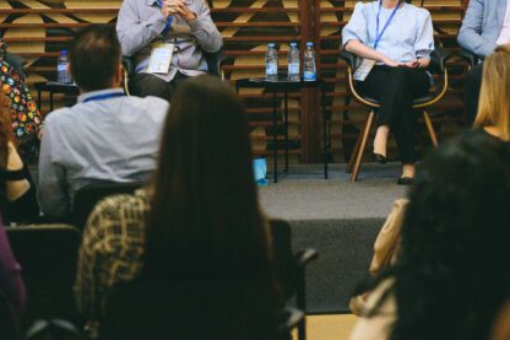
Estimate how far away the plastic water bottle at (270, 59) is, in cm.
706.6
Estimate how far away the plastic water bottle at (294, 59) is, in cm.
708.2
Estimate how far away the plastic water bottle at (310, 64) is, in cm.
721.5
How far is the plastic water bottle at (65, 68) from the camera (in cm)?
723.0
